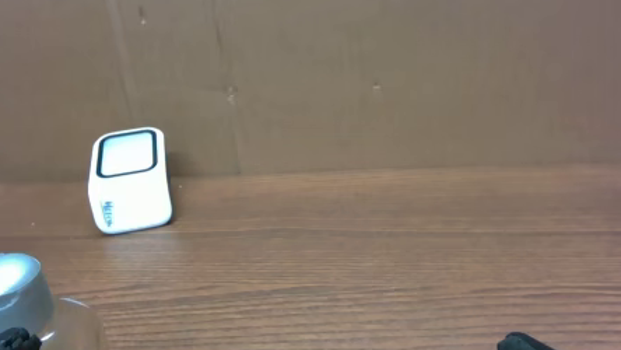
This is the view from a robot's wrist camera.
**For my depth test, please say which of the spot at (585, 318) and the spot at (258, 111) is the farther object. Tell me briefly.**
The spot at (258, 111) is the farther one.

**Could you check if the spot at (526, 126) is closer to the camera than 79 centimeters?**
yep

**how far apart the spot at (603, 198) and the spot at (20, 276)
Tell me briefly.**
The distance is about 56.0 centimeters.

**For my depth test, please say which of the spot at (93, 80) and the spot at (603, 198) is the farther object. Tell me briefly.**
Probably the spot at (93, 80).

**Of the spot at (113, 147) and the spot at (20, 276), which lies nearer to the camera? Tell me briefly.**
That's the spot at (20, 276).

**How far from the spot at (258, 111) is the spot at (93, 80)? Tell me briefly.**
~23.9 centimeters

